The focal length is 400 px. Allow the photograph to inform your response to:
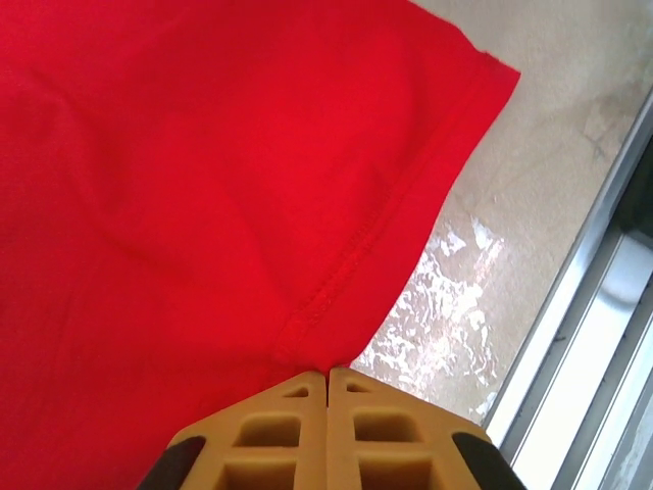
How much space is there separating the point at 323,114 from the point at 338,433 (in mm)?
154

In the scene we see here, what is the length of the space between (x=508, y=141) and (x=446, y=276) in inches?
3.04

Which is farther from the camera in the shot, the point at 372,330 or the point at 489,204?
the point at 489,204

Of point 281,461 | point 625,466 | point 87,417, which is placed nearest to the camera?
point 281,461

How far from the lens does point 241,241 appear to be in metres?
0.174

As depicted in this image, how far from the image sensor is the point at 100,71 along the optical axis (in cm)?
18.7

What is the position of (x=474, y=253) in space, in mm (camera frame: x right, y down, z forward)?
(74, 5, 194)

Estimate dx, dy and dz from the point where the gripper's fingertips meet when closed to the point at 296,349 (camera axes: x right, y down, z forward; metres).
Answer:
(-0.011, 0.008, 0.062)

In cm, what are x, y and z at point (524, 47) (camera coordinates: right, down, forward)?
(10.8, -10.4, 20.9)

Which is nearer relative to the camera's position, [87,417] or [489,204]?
[87,417]

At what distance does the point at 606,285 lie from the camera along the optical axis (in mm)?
194

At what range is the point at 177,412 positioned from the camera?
156 millimetres

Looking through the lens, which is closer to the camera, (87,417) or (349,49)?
(87,417)

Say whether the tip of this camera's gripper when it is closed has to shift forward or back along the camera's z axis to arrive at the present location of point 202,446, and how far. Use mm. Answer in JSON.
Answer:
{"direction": "back", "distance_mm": 32}

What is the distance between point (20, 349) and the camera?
163mm

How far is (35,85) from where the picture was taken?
184 millimetres

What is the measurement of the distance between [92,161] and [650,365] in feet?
0.918

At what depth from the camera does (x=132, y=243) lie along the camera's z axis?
0.172 metres

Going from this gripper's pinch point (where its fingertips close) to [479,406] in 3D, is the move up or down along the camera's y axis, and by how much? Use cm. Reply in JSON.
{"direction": "down", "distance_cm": 4.2}

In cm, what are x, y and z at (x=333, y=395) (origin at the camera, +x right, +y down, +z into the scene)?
(0.2, 3.0, 7.7)

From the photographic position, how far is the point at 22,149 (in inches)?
7.00

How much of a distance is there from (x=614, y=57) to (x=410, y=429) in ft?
0.783

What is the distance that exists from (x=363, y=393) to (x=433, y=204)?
0.118 metres

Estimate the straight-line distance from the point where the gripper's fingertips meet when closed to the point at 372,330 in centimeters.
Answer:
7.6

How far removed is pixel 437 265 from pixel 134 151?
15.2 centimetres

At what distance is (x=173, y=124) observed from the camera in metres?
0.186

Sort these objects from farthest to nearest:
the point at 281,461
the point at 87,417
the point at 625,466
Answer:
the point at 625,466
the point at 87,417
the point at 281,461
